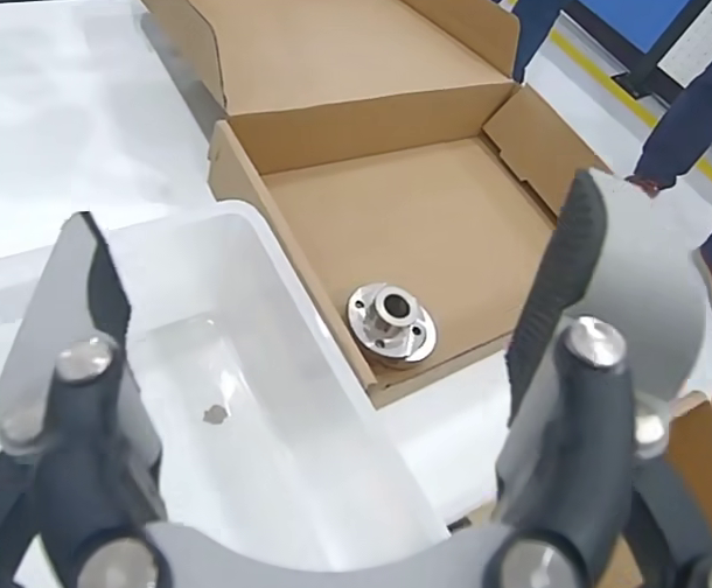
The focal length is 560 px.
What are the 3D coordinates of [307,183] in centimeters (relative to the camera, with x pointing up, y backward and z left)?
(8.1, -43.8, 4.2)

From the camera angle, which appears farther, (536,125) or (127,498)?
(536,125)

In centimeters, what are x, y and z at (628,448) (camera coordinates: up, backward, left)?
(-1.9, -7.2, -3.2)

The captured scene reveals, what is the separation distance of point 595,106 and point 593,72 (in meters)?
0.235

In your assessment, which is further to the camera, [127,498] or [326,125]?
[326,125]

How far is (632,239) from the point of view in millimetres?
84

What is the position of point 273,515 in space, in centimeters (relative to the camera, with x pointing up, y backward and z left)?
(-11.6, -32.3, 4.5)

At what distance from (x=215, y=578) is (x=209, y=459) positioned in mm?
277

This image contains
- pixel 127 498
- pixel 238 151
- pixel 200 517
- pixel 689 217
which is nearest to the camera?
pixel 127 498

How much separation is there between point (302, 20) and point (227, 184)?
24.8 cm

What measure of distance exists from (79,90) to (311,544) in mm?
353

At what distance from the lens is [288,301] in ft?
0.948

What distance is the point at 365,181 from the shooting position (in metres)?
0.460

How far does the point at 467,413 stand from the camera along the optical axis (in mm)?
388

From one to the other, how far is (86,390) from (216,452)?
0.263 meters

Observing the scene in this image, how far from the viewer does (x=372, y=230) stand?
43.7 centimetres

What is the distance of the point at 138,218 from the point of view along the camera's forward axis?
37.5cm

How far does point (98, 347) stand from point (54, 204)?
12.91 inches

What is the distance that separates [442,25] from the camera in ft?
1.908

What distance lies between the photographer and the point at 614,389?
74mm

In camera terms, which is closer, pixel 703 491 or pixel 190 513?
pixel 190 513

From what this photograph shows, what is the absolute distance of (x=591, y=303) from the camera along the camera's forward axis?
0.273ft

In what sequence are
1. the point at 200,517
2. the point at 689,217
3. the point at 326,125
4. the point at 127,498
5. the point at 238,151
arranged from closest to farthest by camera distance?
the point at 127,498, the point at 200,517, the point at 238,151, the point at 326,125, the point at 689,217
